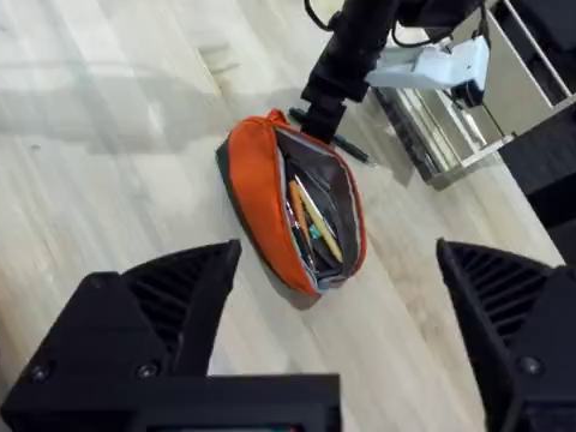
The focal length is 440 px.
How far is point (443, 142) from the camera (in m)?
0.64
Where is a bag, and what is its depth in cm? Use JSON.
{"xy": [287, 178], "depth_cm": 52.8}
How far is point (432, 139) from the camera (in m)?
0.63
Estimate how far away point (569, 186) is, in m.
1.52
